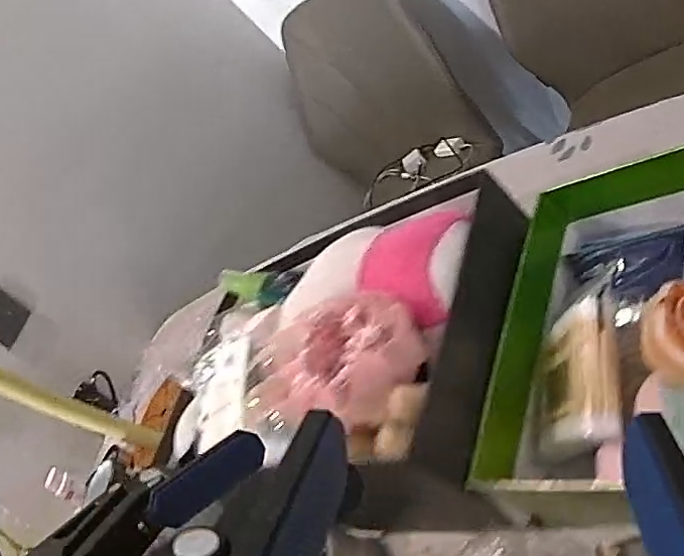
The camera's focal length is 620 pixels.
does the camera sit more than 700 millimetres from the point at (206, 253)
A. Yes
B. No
A. Yes
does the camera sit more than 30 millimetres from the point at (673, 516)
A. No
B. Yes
B. Yes
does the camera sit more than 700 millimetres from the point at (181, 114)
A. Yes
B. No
A. Yes
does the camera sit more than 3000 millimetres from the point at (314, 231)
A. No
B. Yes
A. No
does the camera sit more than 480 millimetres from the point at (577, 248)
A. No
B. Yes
A. No
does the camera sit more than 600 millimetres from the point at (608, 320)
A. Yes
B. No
B. No
